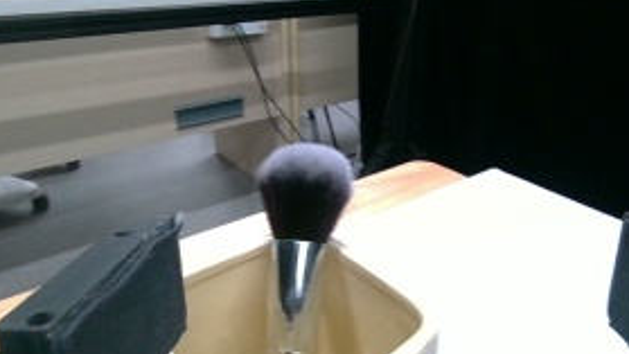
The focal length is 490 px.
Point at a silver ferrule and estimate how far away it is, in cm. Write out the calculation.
Position in the image: (296, 255)
Edge pixels: (268, 307), (315, 311)
Apparent size = sqrt((315 - 268)**2 + (311 - 307)**2) = 47 px
Physical size ~ 1.8 cm
Depth = focal length * physical size / apparent size = 490 * 1.8 / 47 = 18.8 cm
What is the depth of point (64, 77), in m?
1.152
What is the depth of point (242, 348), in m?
0.198
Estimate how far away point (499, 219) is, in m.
0.435
